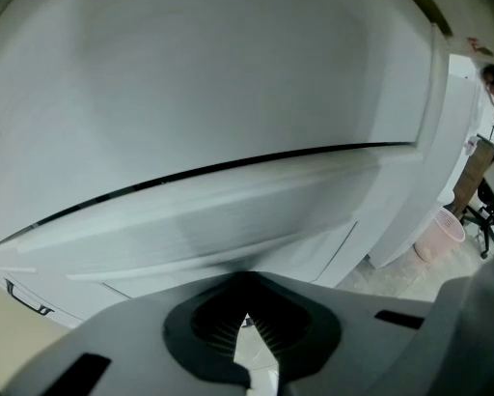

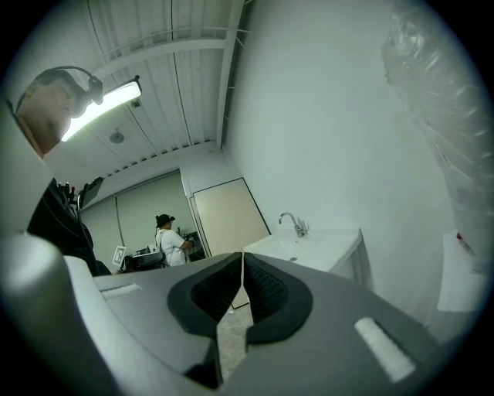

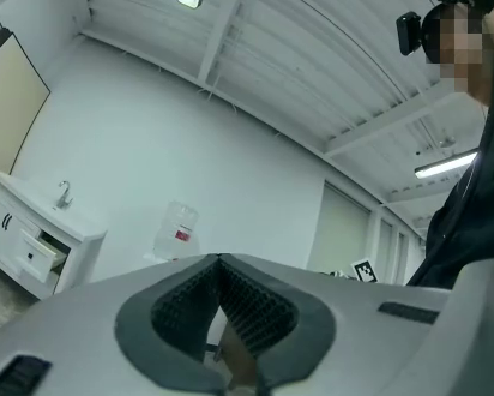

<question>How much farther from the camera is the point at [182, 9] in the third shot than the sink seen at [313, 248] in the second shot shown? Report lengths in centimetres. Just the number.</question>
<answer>44.2</answer>
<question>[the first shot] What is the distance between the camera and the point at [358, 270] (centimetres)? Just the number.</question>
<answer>60.9</answer>
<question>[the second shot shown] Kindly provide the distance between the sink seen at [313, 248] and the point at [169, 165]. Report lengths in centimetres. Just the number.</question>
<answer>269.5</answer>
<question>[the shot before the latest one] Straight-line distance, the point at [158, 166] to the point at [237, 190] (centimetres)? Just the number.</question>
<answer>181.4</answer>
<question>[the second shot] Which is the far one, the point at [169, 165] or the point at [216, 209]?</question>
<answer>point at [169, 165]</answer>
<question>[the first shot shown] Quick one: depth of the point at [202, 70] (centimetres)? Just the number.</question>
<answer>4.6</answer>
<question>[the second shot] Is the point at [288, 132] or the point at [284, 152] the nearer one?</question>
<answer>point at [288, 132]</answer>
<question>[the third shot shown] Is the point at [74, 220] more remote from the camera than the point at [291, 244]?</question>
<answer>no</answer>
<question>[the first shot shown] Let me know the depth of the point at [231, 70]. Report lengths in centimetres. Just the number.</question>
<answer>5.0</answer>
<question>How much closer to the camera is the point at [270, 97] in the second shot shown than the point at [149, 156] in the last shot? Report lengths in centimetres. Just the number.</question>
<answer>82.7</answer>
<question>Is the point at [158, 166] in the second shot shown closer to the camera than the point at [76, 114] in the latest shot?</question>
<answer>no</answer>
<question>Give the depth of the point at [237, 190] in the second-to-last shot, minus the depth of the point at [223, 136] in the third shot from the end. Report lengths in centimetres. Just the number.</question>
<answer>182.8</answer>
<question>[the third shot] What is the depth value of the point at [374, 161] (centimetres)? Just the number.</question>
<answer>248.6</answer>
